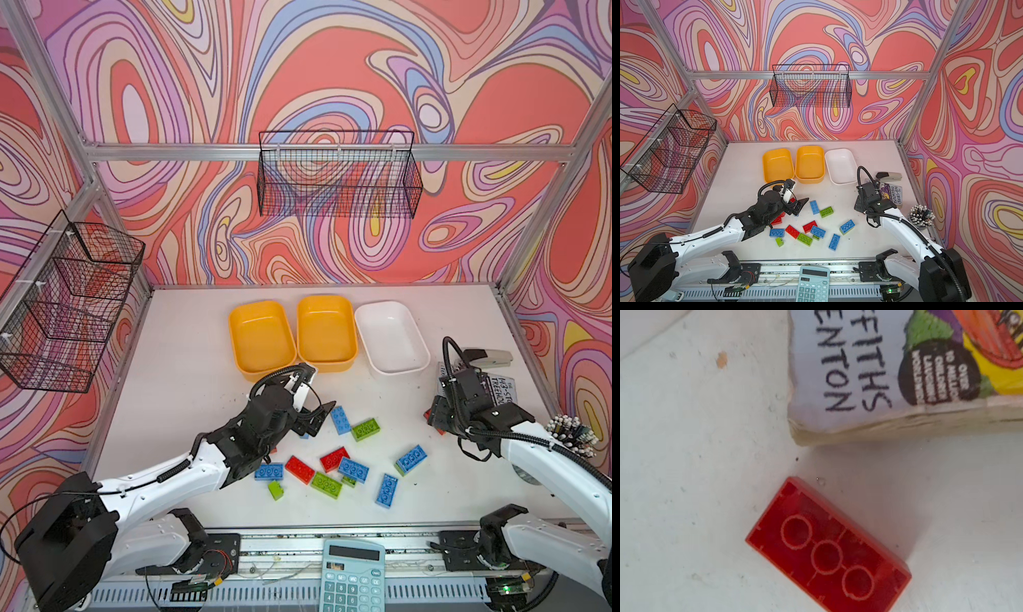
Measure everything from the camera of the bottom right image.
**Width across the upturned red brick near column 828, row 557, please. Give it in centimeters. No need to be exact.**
Just about 3 cm.

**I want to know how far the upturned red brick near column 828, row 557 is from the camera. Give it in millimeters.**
I'd estimate 148 mm.

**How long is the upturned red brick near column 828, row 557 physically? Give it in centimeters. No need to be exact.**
Around 6 cm long.

